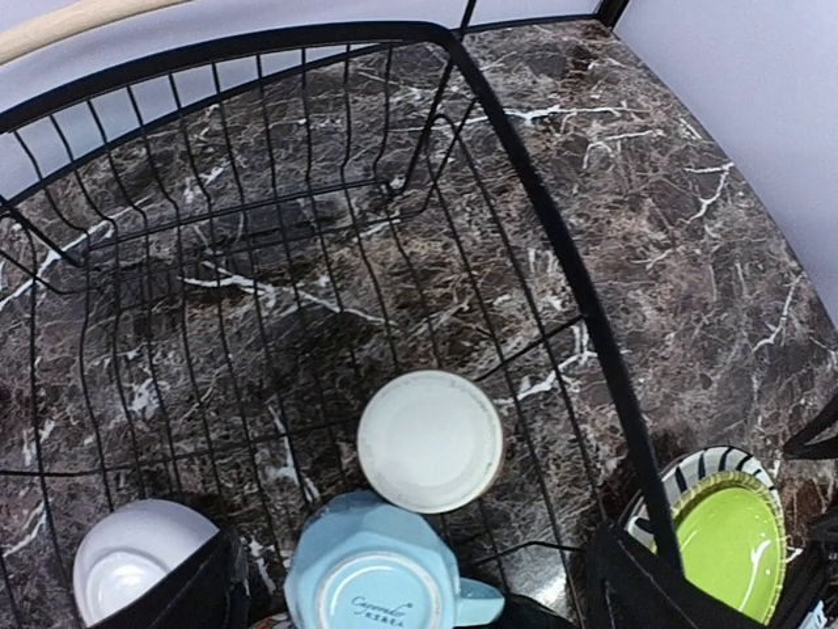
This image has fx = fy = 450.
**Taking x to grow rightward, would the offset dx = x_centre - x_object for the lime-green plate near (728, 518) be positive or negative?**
Negative

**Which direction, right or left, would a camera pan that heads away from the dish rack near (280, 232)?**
Right

